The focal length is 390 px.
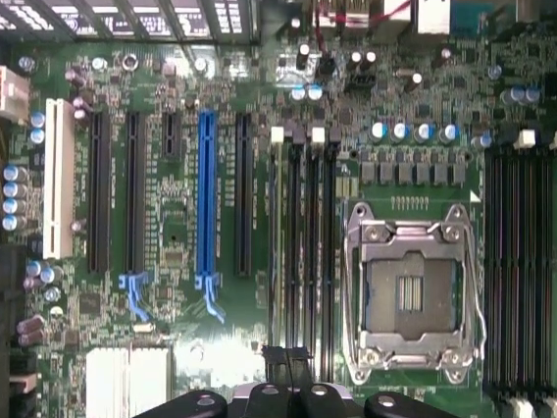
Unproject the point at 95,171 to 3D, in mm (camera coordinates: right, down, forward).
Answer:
(-105, -22, 217)

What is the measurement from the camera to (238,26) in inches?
8.19

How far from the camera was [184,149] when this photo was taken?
0.22 m

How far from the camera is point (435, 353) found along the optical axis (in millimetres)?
220

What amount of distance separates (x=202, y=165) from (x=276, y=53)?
79 mm

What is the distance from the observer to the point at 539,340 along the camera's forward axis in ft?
0.74

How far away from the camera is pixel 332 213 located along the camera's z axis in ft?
0.73

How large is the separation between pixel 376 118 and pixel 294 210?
7.2 centimetres

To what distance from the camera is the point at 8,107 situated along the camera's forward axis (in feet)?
0.66

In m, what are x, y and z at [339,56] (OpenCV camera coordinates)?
(0.036, -0.089, 0.228)

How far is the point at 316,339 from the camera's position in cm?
22.1

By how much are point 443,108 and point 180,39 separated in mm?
159

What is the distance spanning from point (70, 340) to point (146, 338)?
1.72 inches

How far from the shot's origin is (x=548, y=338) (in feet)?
0.74

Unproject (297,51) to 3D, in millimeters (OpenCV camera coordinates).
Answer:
(11, -92, 228)

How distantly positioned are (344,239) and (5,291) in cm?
18.6

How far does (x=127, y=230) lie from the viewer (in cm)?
21.8

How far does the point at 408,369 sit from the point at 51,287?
0.21 metres
